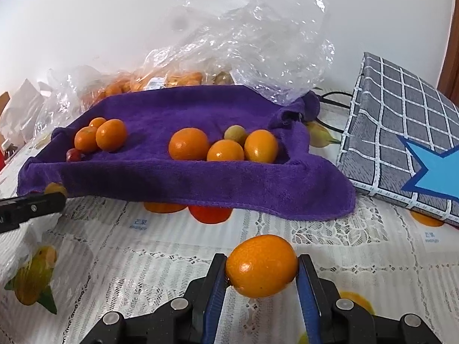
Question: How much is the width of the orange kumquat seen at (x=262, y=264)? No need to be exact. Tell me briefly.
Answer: roughly 3 centimeters

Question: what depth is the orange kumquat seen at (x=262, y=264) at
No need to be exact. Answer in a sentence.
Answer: It's roughly 10 centimeters from the lens.

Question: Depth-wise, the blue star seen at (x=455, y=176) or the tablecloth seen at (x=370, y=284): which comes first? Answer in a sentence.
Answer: The tablecloth is the nearer one.

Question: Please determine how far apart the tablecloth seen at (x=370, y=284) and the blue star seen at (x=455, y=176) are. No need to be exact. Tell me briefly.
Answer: Straight line: 17 centimeters.

